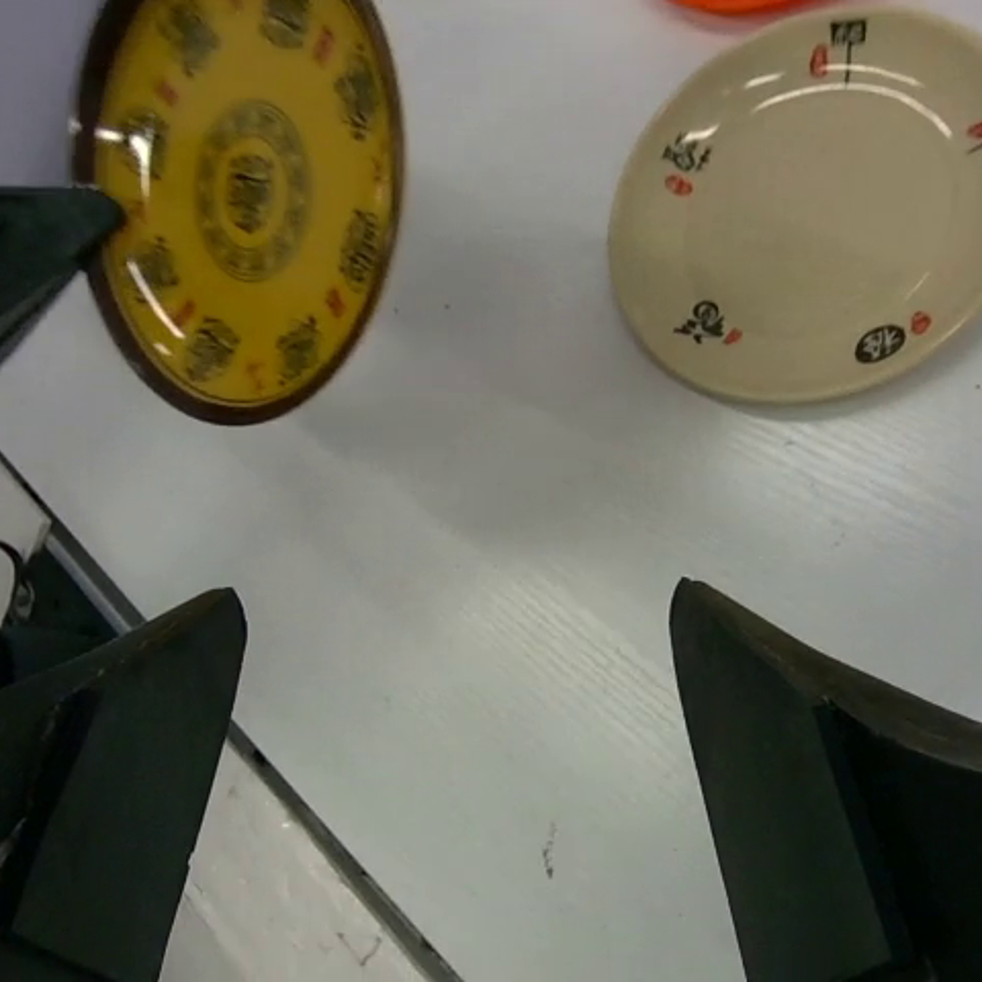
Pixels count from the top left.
Input: To get my fingers lined up with the small beige plate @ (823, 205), which way and how far do I move sideways (cm)?
Output: 13.5 centimeters to the right
Input: Teleop check — nudging the hand 9 centimeters forward, would it still be short of the small beige plate? Write 1 for yes and 0 for no.
Output: 1
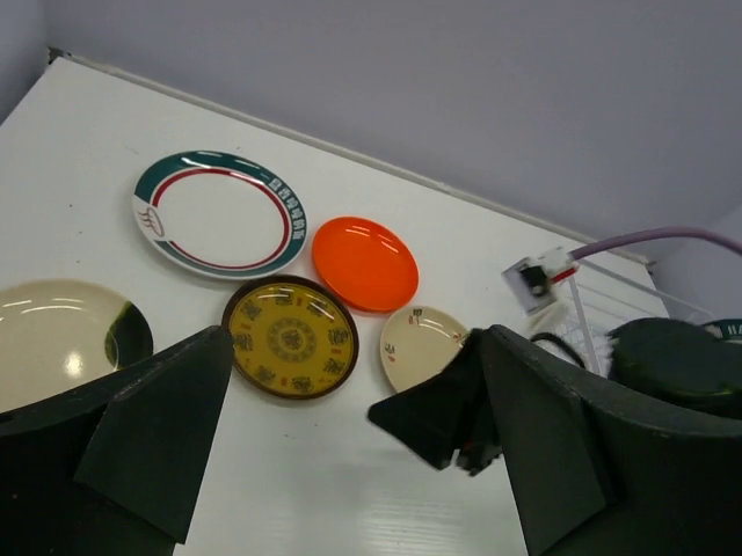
Input: To get my fingers lined up with the green-and-red-rimmed plate @ (217, 213), which way and how far do I move sideways (cm)?
Output: 18.1 centimeters to the left
Input: Teleop check — nudging the hand 30 centimeters forward, would it still be short of the cream plate @ (421, 336)? Write 1 for yes and 0 for no.
Output: 0
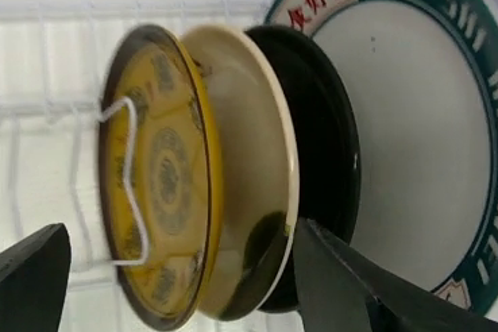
Input: To get my fingers lined up with the small beige plate @ (246, 96), which way and how far do I move sideways (cm)?
Output: 2.7 centimeters to the right
Input: Teleop check — nudging the hand 4 centimeters forward, would it still be short of the small beige plate @ (246, 96)? Write 1 for yes and 0 for no.
Output: 1
